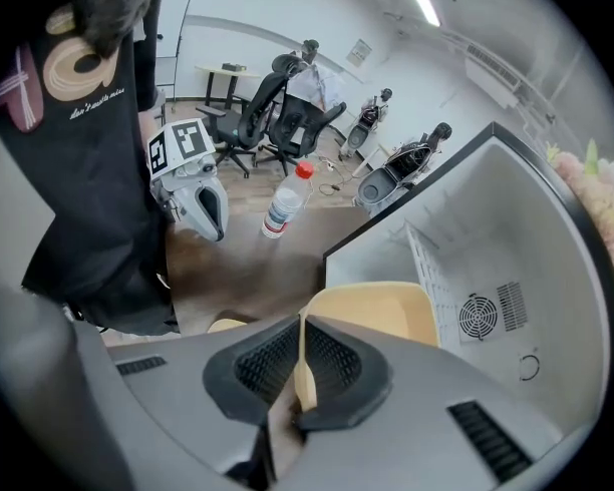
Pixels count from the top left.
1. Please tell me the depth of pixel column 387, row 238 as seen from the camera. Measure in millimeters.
297 mm or so.
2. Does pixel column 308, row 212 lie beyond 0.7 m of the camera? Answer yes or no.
no
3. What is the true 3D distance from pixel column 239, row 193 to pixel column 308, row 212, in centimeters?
Just about 112.0 cm.
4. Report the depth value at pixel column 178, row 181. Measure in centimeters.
About 17.4 cm.
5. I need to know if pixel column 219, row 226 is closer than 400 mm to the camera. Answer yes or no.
yes
